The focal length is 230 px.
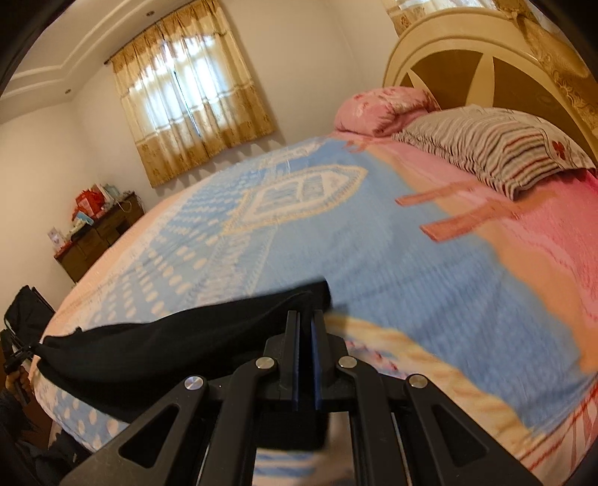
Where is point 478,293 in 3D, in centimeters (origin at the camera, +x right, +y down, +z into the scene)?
(12.4, 2.5, 12.3)

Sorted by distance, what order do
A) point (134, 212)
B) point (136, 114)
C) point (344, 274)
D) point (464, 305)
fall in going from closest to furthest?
point (464, 305) → point (344, 274) → point (136, 114) → point (134, 212)

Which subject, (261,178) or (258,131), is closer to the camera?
(261,178)

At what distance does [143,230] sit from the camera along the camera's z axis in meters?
0.907

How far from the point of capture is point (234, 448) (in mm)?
40

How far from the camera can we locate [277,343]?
0.309 ft

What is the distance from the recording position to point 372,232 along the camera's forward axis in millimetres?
275

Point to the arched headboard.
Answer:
(449, 67)

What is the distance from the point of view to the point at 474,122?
0.327 metres

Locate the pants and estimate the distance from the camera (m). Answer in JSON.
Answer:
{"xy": [150, 348], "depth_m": 0.175}

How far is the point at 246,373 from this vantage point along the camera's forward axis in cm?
7.1

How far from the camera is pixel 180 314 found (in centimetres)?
20.1

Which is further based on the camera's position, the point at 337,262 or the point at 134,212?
the point at 134,212

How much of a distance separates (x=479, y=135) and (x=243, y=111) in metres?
2.117

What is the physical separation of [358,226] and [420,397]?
26.7 cm

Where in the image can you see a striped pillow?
[497,148]

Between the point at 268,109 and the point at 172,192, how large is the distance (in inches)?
55.25

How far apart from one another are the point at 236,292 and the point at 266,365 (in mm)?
215

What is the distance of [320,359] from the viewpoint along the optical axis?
80 millimetres

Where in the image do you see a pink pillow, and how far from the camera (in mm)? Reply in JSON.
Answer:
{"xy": [381, 108], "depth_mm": 774}

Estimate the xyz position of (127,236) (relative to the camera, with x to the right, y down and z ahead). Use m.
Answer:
(-0.927, -0.114, 0.973)
